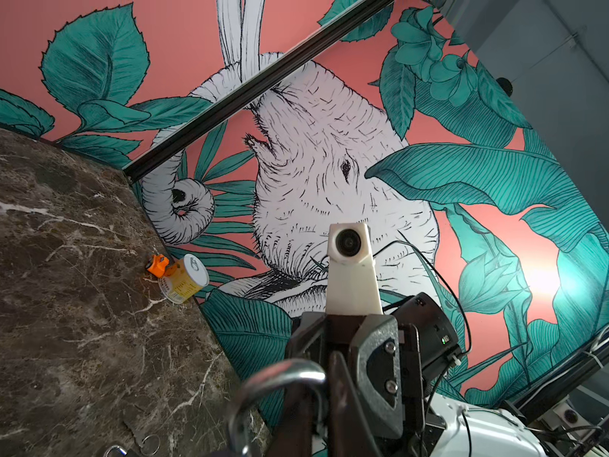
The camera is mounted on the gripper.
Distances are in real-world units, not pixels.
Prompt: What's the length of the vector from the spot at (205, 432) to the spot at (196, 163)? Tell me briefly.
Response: 0.573 m or so.

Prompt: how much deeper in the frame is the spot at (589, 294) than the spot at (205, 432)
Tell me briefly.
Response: Estimated 0.187 m.

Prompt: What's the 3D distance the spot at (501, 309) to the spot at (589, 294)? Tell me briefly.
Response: About 0.227 m.

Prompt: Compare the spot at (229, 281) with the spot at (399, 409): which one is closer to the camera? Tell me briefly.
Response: The spot at (399, 409), by the look of it.

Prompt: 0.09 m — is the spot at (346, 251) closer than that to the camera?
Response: No.

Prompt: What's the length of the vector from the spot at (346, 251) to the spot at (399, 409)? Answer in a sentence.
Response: It comes to 0.107 m.

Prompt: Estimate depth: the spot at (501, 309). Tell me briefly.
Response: 0.630 m.

